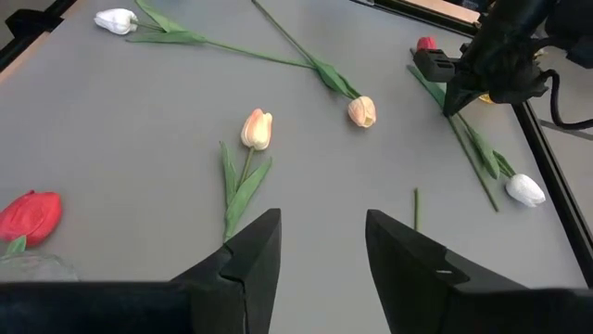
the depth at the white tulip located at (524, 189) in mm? The camera sees the white tulip located at (524, 189) at a depth of 390mm.
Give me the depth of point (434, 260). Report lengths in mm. The picture puts point (434, 260) at a depth of 68mm.
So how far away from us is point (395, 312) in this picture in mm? The distance between the lens and point (395, 312) is 82mm.
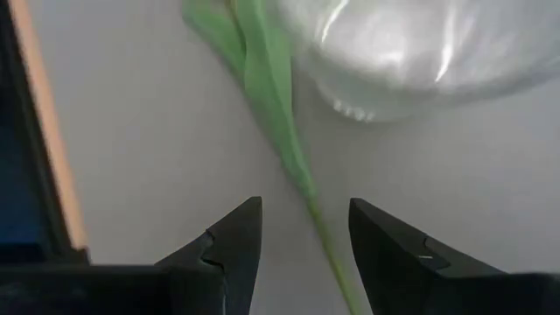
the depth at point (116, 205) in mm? The camera sees point (116, 205) at a depth of 143mm.
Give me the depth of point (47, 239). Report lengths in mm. The picture puts point (47, 239) at a depth of 151mm.
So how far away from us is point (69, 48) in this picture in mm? The distance between the lens and point (69, 48) is 148mm.
